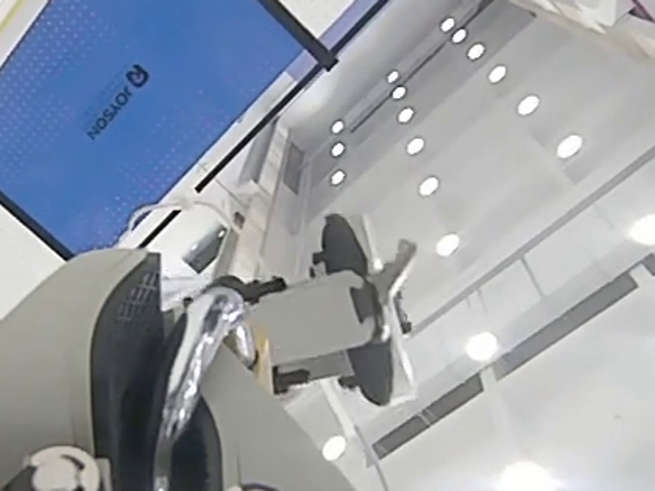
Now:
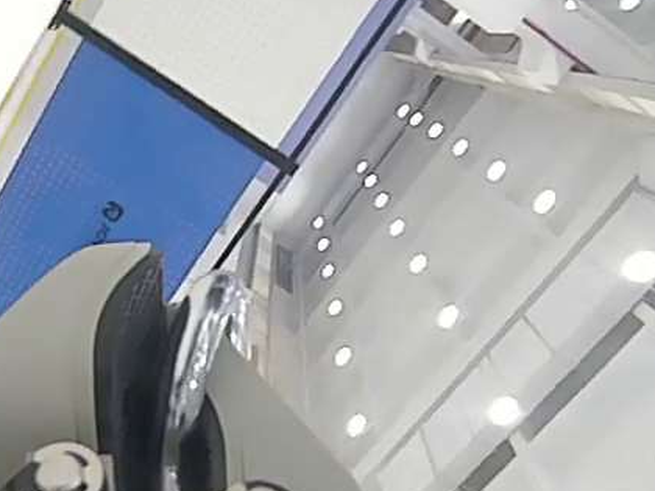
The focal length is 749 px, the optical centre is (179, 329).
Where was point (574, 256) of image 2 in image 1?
[586, 206]
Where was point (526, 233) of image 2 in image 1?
[543, 174]
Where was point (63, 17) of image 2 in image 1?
out of view
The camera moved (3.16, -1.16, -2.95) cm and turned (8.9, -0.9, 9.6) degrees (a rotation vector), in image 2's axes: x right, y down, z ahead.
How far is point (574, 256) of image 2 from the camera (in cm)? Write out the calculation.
In image 1: (586, 206)
Lens distortion: small
Corrected for the turn = (586, 206) rotated by (-8.9, 0.9, -9.6) degrees = (577, 256)
Shift in x = 577 - 574 = 3 px, too small to triangulate
Estimated depth ~ 988.7 cm
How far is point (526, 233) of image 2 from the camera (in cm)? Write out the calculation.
In image 1: (543, 174)
Lens distortion: small
Corrected for the turn = (543, 174) rotated by (-8.9, 0.9, -9.6) degrees = (527, 233)
Shift in x = 527 - 526 = 1 px, too small to triangulate
Estimated depth ~ 1045.2 cm
